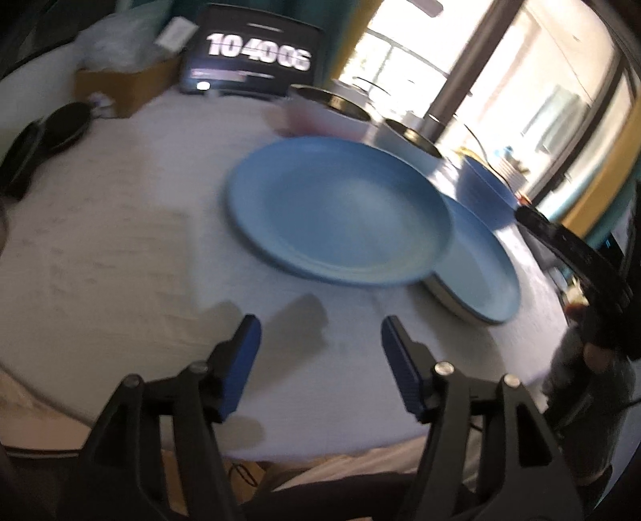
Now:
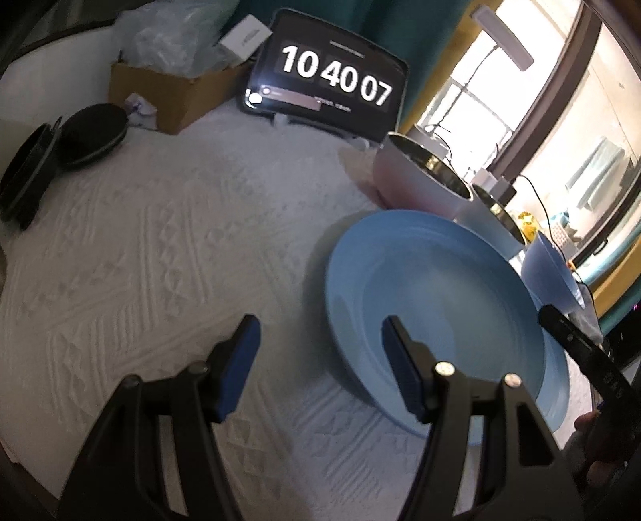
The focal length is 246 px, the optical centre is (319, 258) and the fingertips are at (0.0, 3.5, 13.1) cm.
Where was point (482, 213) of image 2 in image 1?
[395, 138]
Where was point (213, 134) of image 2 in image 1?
[158, 113]
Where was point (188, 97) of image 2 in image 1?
[135, 88]
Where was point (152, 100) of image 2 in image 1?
[108, 94]
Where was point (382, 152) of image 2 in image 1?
[292, 102]
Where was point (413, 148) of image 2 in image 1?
[319, 94]
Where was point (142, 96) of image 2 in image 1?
[101, 92]
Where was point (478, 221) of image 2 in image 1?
[392, 145]
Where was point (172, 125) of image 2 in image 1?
[124, 111]
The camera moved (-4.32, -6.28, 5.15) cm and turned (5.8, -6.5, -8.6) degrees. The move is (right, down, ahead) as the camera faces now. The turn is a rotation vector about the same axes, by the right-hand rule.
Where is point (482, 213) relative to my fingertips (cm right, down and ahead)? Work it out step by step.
Match in image 1: (395, 138)
Lens distortion: too large to triangulate
Depth by eye ≈ 24.4 cm
Right of the camera ≈ 19.5 cm
Down from the camera ≈ -5.4 cm
From the fingertips = (right, down, depth) − fingertips = (19.5, -5.4, 24.4) − (0.0, 3.5, 13.1) = (19.5, -8.9, 11.3) cm
Between the fingers? no
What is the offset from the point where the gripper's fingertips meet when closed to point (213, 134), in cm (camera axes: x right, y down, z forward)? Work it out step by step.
Match in image 1: (158, 113)
Lens distortion: too large to triangulate
Depth by eye ≈ 22.5 cm
Right of the camera ≈ -11.5 cm
Down from the camera ≈ -13.6 cm
From the fingertips = (right, down, depth) − fingertips = (-11.5, -13.6, 22.5) − (0.0, 3.5, 13.1) = (-11.5, -17.1, 9.4) cm
Between the fingers? no
